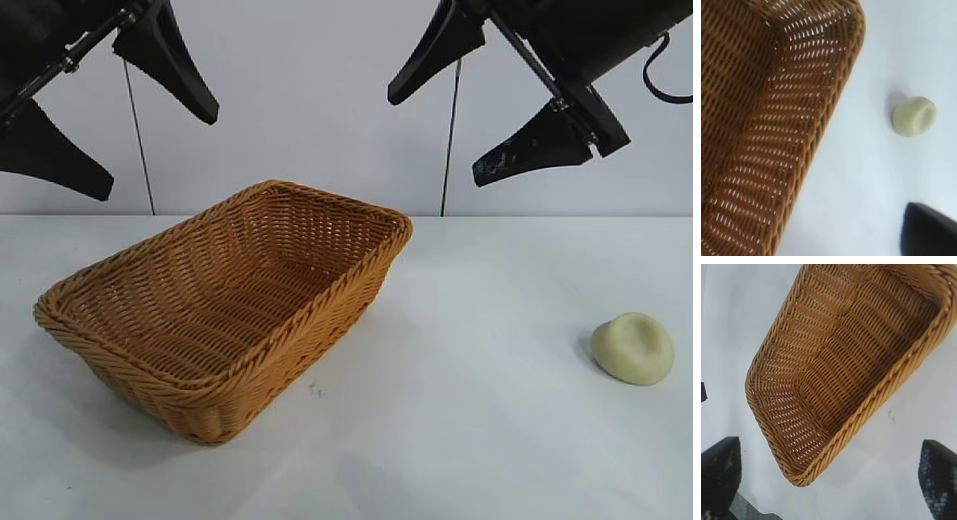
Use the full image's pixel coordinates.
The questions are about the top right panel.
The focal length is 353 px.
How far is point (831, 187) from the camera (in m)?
0.434
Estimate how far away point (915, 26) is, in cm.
51.2
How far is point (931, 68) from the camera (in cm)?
54.7
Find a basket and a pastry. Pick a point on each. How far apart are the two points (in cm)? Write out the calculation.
Basket: at (717, 137), depth ≈ 33.1 cm
Pastry: at (914, 115), depth ≈ 47.4 cm
Offset in the image plane ≈ 23.9 cm
Depth offset = 47.4 - 33.1 = 14.3 cm
Distance = sqrt(offset in the image plane^2 + depth offset^2) = sqrt(23.9^2 + 14.3^2) = 27.9 cm
